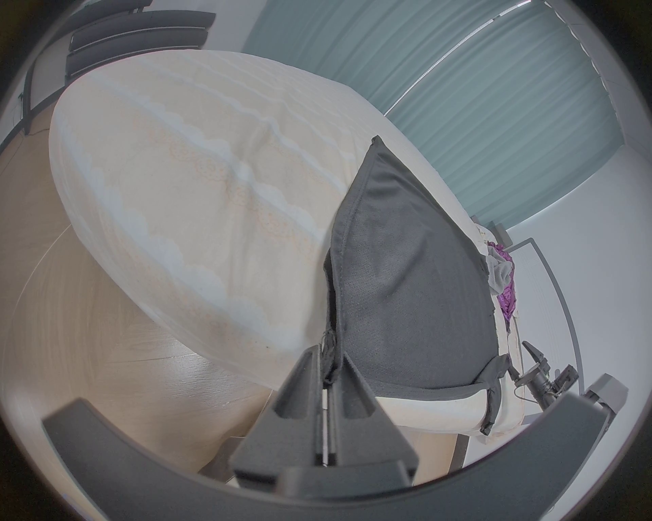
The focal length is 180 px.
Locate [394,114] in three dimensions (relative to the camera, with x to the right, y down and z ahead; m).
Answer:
(0.568, -1.210, 1.144)

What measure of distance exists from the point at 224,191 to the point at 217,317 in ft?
0.25

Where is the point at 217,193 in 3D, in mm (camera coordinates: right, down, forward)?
(-67, -42, 96)

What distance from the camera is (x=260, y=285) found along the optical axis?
94 mm

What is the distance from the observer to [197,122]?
0.10 metres

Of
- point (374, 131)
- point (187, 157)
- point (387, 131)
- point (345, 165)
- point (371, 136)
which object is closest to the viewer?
point (187, 157)

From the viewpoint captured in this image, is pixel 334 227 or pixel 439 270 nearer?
pixel 334 227

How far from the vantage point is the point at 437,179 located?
32.45 inches

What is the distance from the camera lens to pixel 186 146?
9.2cm

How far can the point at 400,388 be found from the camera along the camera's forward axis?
0.386 ft

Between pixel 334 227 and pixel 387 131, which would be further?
pixel 387 131

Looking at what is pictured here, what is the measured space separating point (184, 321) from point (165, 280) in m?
0.03

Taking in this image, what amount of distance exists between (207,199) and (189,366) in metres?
0.46

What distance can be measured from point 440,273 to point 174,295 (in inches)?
11.35

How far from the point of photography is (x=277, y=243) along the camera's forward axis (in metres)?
0.11

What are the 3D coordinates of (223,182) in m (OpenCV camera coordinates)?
(-0.067, -0.051, 0.100)

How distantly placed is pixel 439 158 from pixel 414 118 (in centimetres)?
40.7

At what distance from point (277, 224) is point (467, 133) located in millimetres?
1818

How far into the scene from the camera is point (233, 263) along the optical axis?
9.0 cm

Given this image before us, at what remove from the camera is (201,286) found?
0.08 meters

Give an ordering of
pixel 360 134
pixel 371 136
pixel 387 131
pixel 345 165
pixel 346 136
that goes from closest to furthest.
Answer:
pixel 345 165 → pixel 346 136 → pixel 360 134 → pixel 371 136 → pixel 387 131

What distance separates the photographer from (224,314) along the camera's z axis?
84mm

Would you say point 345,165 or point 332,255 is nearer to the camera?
point 332,255
